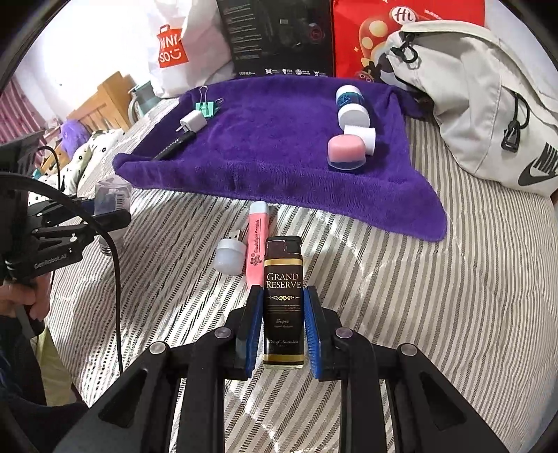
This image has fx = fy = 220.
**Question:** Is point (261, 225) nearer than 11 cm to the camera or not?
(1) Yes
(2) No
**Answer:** (2) No

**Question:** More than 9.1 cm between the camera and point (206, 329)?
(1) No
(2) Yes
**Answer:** (2) Yes

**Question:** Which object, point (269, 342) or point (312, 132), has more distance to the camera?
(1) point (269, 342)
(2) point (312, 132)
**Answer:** (2) point (312, 132)

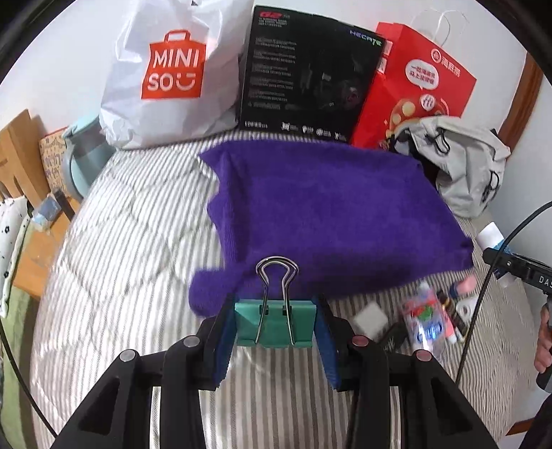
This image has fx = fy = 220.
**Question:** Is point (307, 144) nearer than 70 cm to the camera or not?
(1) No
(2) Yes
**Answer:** (2) Yes

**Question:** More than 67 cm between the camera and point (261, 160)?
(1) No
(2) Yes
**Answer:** (1) No

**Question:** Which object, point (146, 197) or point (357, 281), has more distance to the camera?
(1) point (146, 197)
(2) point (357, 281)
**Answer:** (1) point (146, 197)

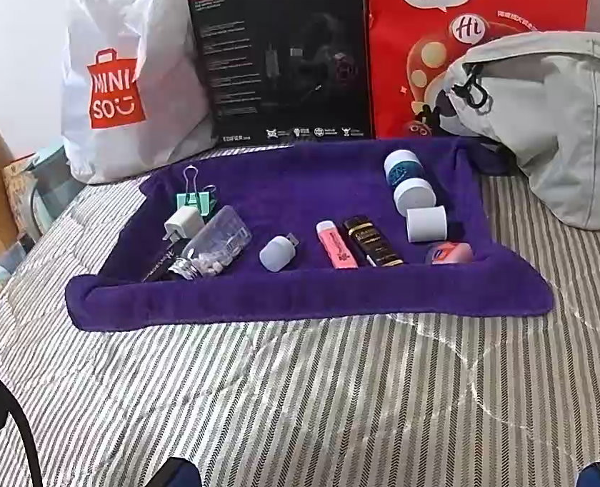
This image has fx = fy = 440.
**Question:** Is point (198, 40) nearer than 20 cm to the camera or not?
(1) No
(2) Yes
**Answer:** (1) No

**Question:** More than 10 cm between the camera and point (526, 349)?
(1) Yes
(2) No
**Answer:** (1) Yes

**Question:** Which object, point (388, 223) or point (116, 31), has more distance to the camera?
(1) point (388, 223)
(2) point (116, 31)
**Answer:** (2) point (116, 31)

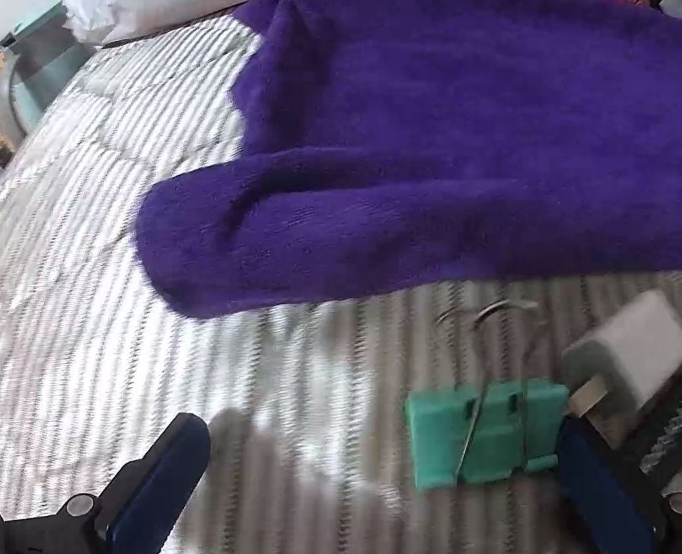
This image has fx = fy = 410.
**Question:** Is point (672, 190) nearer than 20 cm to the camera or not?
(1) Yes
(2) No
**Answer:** (1) Yes

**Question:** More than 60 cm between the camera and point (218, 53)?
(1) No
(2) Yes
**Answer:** (1) No

